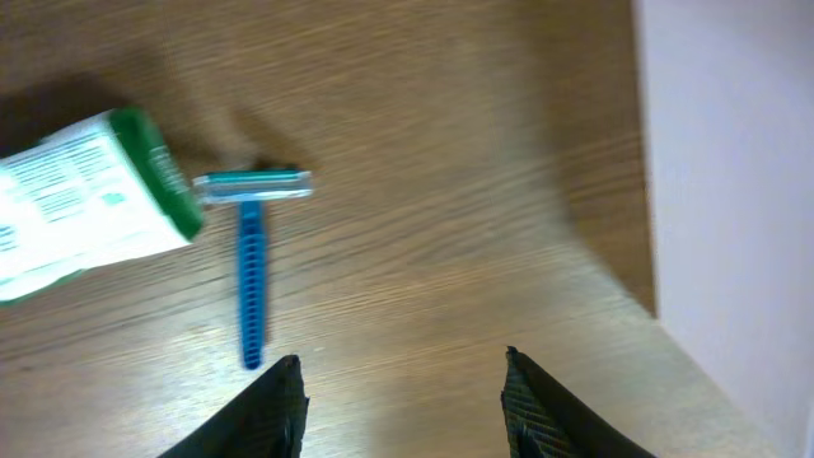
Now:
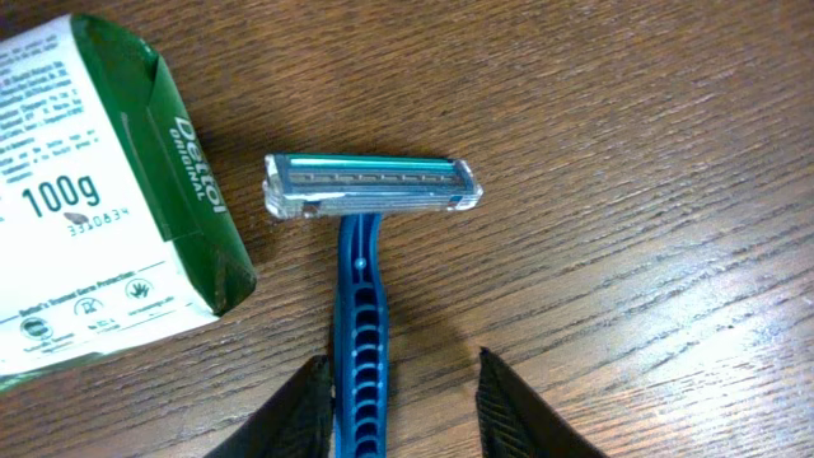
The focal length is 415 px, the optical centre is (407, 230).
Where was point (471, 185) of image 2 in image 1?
[301, 179]
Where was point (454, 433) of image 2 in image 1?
[307, 294]
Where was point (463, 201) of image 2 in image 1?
[297, 188]
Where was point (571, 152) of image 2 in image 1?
[363, 158]
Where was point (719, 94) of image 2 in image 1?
[446, 130]
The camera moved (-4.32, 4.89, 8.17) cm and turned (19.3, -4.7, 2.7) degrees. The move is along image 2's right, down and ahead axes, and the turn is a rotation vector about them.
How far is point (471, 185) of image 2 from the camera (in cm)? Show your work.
Same point in image 1: (301, 179)
Lens distortion: small
Corrected for the turn = (301, 179) rotated by (-19.3, 4.7, -2.7) degrees = (336, 324)
Shift in y = 324 − 185 = 139 px
Pixels from centre = 324 − 230 = 94 px
Depth = (focal length × move down − pixels from centre × move ahead) / shift = (415 × 4.89 − 94 × 8.17) / 139 = (2029.35 − 767.98) / 139 = 1261.37 / 139 = 9.1 cm
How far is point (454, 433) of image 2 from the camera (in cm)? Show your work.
Same point in image 1: (307, 294)
Lens distortion: small
Corrected for the turn = (307, 294) rotated by (-19.3, 4.7, -2.7) degrees = (340, 453)
Shift in x = 340 − 454 = -114 px
Pixels from centre = 340 − 407 = -67 px
Depth = (focal length × move right − pixels from centre × move ahead) / shift = (415 × (-4.32) − (-67) × 8.17) / (-114) = (-1792.8 − (-547.39)) / (-114) = -1245.41 / (-114) = 10.9 cm
